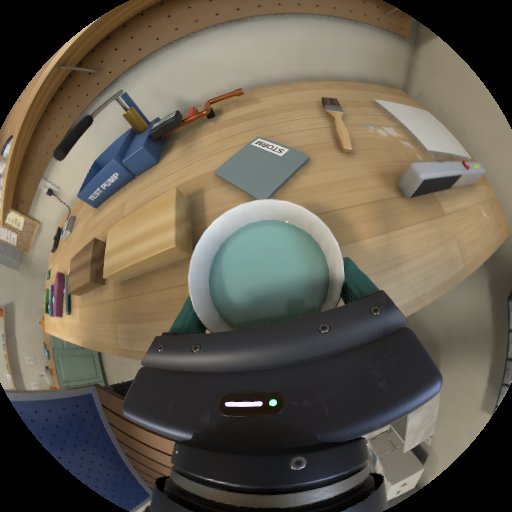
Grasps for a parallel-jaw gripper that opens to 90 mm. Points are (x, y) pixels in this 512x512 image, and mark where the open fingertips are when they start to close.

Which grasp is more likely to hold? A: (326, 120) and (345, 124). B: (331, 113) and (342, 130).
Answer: A

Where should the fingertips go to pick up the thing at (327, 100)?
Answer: [[318, 119], [354, 123]]

